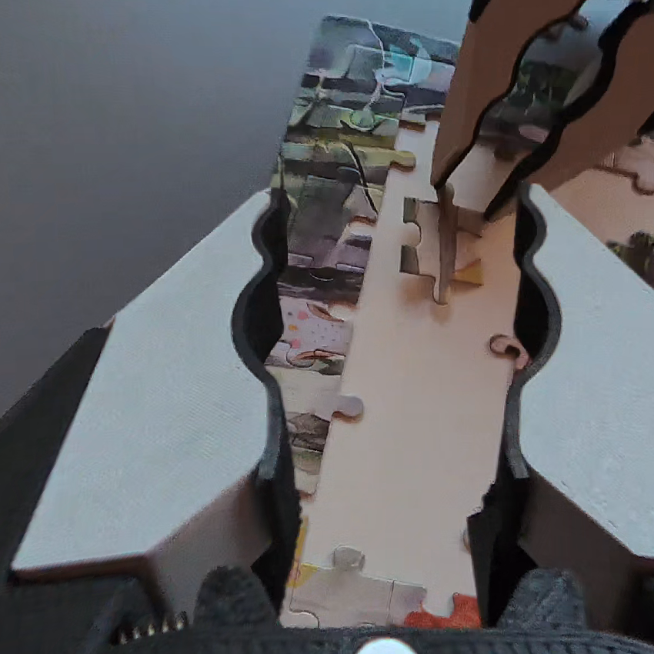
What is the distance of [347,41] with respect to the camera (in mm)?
261

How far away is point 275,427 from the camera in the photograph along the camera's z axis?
81mm

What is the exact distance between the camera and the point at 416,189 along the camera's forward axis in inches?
9.60

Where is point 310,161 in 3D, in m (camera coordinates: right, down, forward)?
(-0.005, -0.069, 0.248)

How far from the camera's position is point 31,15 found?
265 millimetres

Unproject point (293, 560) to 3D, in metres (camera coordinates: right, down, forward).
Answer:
(-0.008, 0.072, 0.213)

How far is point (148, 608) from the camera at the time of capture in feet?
0.235

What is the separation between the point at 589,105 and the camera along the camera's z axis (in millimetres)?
196

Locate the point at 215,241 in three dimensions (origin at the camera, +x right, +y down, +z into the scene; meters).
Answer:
(-0.019, -0.016, 0.114)

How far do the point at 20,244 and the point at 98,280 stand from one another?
3.2 cm

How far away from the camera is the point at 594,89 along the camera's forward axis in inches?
7.91

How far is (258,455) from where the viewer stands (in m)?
0.077

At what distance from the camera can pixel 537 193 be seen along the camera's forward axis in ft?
0.386
